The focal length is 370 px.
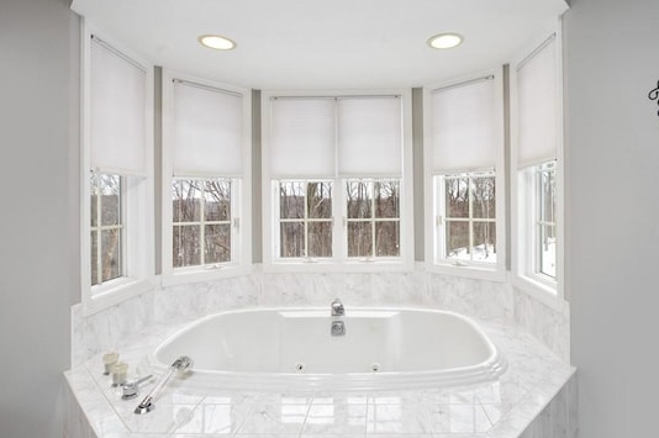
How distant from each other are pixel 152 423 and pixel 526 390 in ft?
4.79

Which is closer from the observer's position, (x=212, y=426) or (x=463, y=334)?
(x=212, y=426)

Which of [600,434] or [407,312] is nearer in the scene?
[600,434]

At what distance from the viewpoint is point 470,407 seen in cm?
143

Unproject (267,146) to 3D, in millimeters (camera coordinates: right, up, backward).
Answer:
(-488, 565, -2899)

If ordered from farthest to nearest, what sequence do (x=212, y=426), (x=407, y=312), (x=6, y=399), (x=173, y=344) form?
(x=407, y=312) → (x=173, y=344) → (x=6, y=399) → (x=212, y=426)

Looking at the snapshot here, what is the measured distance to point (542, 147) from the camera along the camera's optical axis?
2.07 m

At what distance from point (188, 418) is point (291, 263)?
1.66 metres

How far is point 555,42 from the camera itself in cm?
194

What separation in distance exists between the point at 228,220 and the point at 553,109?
2195 mm

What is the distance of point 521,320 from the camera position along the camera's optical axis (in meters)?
2.33

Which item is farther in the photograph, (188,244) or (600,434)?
(188,244)

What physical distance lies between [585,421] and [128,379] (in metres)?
2.07

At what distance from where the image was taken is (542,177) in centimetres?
231

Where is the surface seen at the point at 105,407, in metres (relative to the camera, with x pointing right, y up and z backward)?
(-0.86, -0.72, -1.40)

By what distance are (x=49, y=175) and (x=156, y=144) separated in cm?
82

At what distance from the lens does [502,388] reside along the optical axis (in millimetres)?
1590

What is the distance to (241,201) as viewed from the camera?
2.86 m

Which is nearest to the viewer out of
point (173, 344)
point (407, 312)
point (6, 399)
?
point (6, 399)

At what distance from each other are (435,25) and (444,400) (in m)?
1.76

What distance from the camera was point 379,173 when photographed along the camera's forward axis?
115 inches

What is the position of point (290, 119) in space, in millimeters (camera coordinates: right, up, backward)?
(-308, 781, -2928)

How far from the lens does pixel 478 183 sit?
2.74 metres
